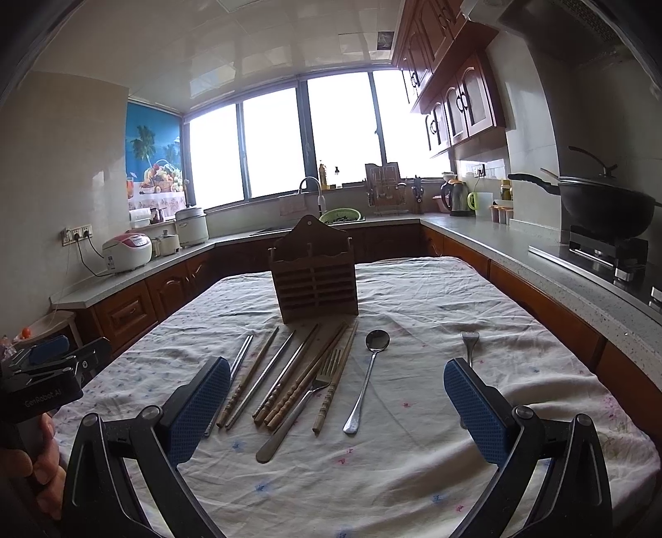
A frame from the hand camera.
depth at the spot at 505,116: 73 cm.
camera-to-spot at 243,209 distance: 218 cm.
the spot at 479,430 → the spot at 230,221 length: 249 cm.
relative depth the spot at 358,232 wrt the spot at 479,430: 149 cm.
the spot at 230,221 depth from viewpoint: 223 cm.
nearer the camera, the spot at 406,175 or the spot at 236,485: The spot at 236,485.
